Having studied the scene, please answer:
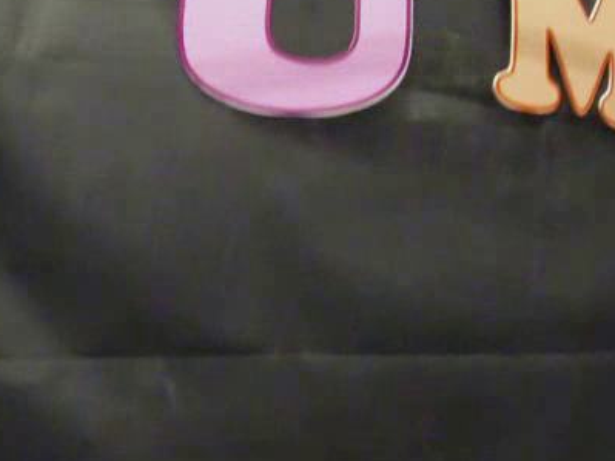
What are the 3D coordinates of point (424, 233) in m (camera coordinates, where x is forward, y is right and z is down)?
(0.543, 0.132, 0.002)

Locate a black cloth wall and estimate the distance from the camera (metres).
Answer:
(305, 316), 0.517 metres

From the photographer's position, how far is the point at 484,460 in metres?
0.59

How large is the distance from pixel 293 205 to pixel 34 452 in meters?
0.42

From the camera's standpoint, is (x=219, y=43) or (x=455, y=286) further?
(x=455, y=286)

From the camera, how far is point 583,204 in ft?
1.90

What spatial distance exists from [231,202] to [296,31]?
0.736 feet

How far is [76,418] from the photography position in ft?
1.45

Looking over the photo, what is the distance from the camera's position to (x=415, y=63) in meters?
0.52

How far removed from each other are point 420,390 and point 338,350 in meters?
0.12

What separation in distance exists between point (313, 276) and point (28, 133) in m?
0.34

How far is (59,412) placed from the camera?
1.430 ft

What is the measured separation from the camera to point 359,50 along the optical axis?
20.01 inches

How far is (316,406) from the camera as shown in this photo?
0.52 meters

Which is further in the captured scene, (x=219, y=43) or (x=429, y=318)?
(x=429, y=318)

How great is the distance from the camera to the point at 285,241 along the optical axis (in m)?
0.51

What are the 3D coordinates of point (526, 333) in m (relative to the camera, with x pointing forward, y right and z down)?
(0.572, 0.282, 0.141)
